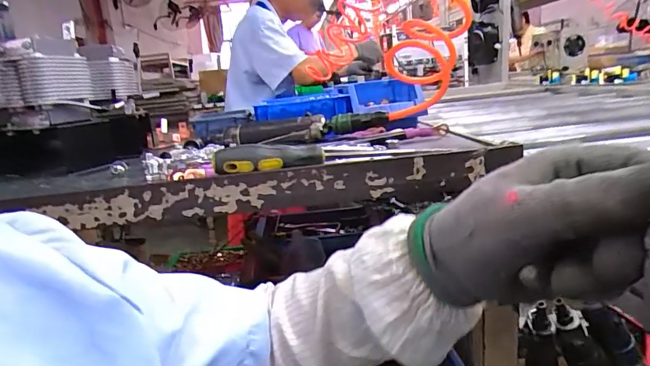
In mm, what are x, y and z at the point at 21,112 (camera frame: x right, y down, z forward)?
(-405, -94, 584)

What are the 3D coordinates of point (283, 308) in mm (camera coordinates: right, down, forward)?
(-34, 102, 358)

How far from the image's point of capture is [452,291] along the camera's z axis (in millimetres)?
269

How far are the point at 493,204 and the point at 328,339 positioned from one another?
0.174 meters

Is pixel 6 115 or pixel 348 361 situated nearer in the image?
pixel 348 361

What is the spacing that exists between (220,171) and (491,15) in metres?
1.314

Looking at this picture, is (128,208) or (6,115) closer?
(128,208)

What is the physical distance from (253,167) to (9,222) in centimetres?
20.4

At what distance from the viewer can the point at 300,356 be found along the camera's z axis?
1.125 feet

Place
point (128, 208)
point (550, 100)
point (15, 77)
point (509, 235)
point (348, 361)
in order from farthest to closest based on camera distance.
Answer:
point (550, 100), point (15, 77), point (128, 208), point (348, 361), point (509, 235)

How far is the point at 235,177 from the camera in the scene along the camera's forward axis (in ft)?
1.364

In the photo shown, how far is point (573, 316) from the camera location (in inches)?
22.19

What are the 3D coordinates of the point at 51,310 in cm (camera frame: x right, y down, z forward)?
(-14.4, 6.8, 23.2)

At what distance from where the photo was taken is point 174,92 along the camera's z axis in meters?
2.433

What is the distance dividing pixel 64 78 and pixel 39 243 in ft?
1.394

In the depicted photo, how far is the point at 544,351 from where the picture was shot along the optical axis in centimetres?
57.3

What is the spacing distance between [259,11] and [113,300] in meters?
1.383

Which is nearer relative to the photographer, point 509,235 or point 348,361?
point 509,235

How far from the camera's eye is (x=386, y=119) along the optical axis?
1.872 feet

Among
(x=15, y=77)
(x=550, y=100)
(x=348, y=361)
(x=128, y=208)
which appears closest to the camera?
(x=348, y=361)

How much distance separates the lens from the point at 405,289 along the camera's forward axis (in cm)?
27.6

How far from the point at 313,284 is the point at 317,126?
277 mm

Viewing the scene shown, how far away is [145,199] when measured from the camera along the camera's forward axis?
0.416 meters
